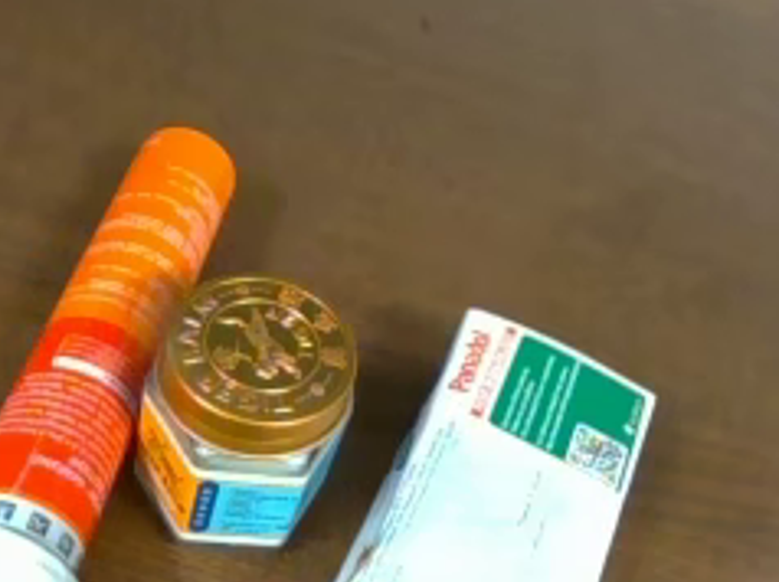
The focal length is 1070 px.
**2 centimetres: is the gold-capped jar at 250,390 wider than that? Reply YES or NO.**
YES.

